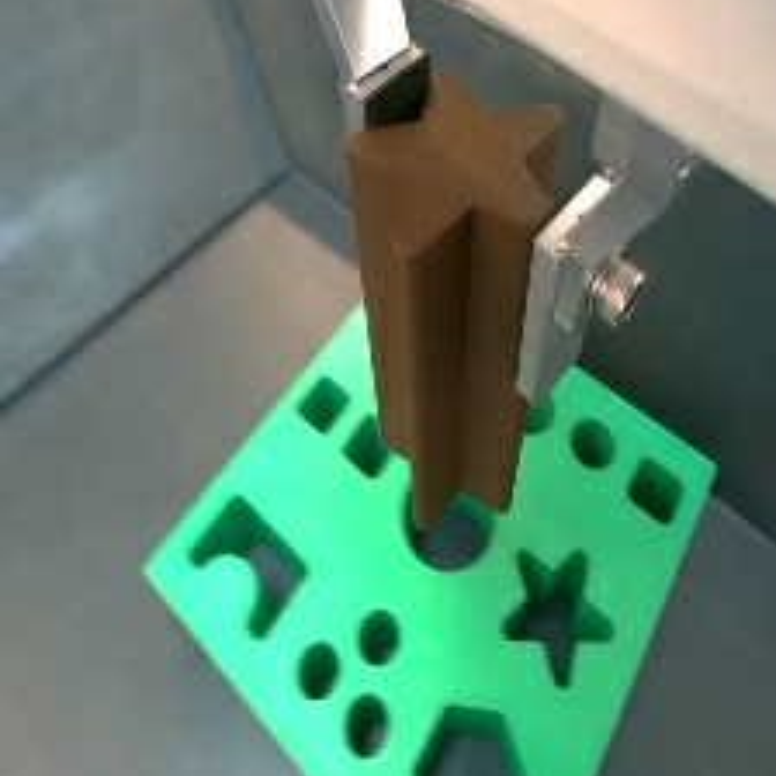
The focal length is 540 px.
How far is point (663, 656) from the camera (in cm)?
31.1
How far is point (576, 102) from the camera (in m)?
0.300
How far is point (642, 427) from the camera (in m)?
0.321
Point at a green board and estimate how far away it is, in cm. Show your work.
Position in the image: (452, 635)
Edges: (199, 500), (637, 675)
Size in pixels = √((637 - 199)² + (675 - 500)²) = 472 px
Physical size ≈ 24.4 cm
Distance = focal length × physical size / size in pixels = 540 × 24.4 / 472 = 27.9 cm
